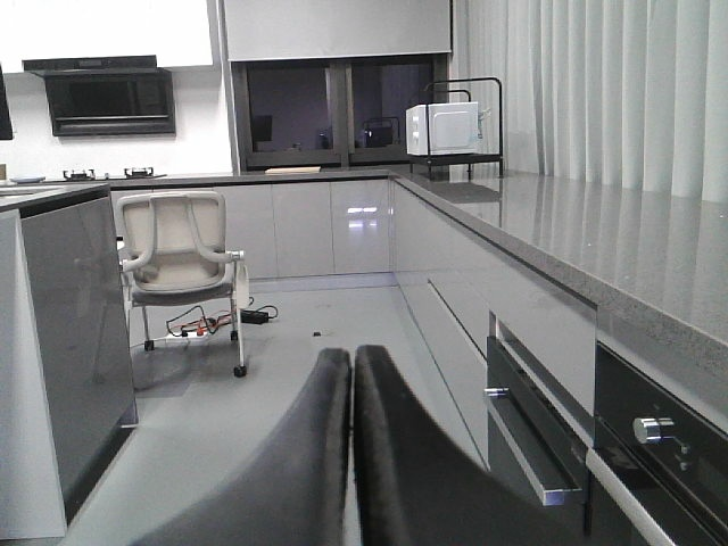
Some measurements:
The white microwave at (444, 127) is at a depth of 2.66 metres.
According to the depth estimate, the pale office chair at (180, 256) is 2.47 metres from the camera.
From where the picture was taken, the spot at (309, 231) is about 3.76 metres away.
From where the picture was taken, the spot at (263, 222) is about 3.73 metres away.
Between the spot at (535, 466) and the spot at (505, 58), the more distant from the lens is the spot at (505, 58).
